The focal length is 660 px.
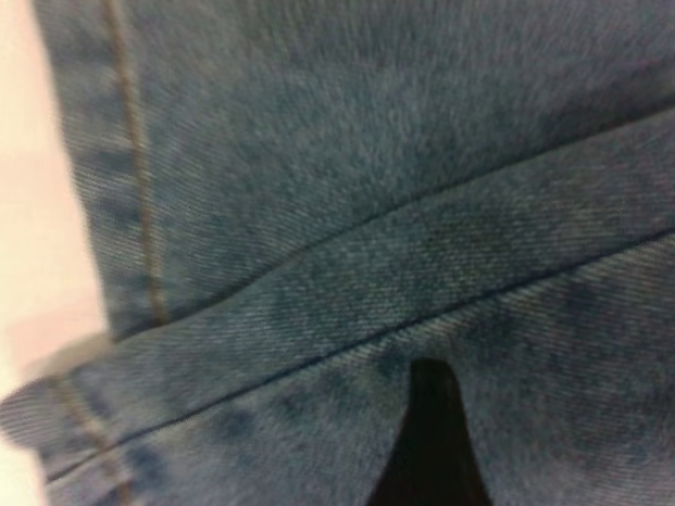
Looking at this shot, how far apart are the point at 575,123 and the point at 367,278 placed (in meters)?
0.051

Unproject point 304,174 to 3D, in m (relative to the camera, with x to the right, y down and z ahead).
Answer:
(-0.007, -0.016, 0.137)

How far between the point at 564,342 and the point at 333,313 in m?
0.046

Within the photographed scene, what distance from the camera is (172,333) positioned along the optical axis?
143 mm

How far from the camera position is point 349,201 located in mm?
137

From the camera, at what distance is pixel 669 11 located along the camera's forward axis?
127 mm

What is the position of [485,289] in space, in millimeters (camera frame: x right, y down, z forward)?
(29, 7, 132)

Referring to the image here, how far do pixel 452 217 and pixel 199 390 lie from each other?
0.213ft

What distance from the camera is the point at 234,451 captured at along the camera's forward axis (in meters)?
0.142

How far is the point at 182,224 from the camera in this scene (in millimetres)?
142

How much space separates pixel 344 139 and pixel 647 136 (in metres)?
0.059

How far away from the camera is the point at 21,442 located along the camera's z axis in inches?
5.78

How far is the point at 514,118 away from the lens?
0.132 m

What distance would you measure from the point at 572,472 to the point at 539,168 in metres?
0.060

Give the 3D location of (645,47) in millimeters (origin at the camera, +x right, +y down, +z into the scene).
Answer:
(59, -39, 128)

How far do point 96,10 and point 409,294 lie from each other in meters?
0.084

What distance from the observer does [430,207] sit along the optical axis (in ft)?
0.444

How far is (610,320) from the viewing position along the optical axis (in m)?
0.129
